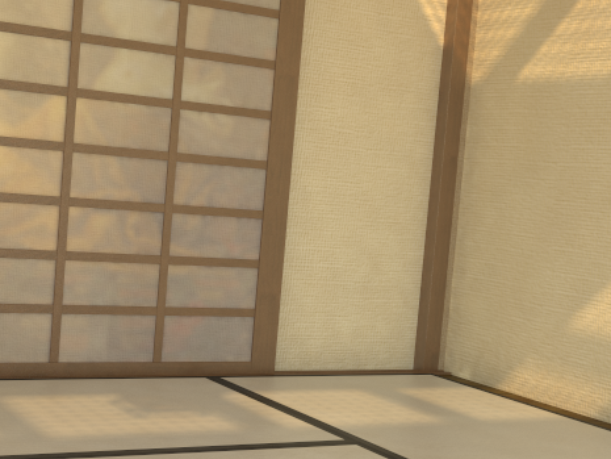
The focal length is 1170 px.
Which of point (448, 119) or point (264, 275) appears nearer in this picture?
point (264, 275)

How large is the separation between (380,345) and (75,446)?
1.95 meters

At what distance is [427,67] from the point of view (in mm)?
4693

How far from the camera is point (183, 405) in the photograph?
3.59 meters

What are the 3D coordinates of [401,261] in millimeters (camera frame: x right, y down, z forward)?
(388, 128, 4705)

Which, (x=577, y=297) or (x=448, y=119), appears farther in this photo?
(x=448, y=119)

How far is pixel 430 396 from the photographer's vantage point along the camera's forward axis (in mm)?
4118

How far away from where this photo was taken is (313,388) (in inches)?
161

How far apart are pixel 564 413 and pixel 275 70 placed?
160 centimetres

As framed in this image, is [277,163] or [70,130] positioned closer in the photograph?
[70,130]

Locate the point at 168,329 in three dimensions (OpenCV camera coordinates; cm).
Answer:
(-48, 35, 410)

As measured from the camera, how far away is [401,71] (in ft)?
15.2

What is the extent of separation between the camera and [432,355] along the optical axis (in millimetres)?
4733

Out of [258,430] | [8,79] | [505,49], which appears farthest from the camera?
[505,49]

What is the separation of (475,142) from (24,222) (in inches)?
72.5

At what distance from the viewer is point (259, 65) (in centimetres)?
420

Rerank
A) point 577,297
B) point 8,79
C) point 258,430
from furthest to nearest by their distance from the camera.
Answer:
point 577,297
point 8,79
point 258,430

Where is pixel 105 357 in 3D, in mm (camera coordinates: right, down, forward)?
(-687, 439, 3996)

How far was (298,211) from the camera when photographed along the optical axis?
4448 mm

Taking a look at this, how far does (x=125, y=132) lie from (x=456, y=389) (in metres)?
1.53

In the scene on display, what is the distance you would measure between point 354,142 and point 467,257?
0.66 meters

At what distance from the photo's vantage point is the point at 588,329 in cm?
407

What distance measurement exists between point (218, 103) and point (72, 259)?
0.76m
